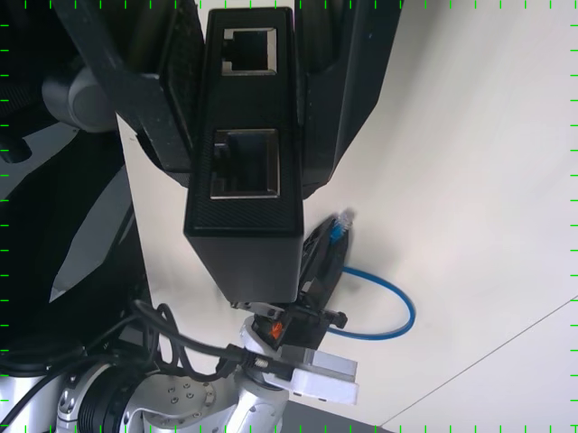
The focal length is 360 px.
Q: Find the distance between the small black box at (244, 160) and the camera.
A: 65 millimeters
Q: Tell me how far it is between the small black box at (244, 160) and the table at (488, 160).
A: 197 millimeters
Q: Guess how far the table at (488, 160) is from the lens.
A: 213 millimeters
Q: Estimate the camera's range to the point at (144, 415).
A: 253 millimeters
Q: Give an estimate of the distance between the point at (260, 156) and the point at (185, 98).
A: 17 millimeters
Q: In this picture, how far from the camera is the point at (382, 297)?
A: 326 millimeters
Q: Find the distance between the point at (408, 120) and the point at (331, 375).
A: 167 millimeters
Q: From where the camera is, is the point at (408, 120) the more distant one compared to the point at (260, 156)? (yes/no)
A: yes
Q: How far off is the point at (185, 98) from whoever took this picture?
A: 64 millimeters
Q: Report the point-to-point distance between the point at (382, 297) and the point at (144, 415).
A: 214 millimeters
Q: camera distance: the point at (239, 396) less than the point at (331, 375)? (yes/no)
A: no
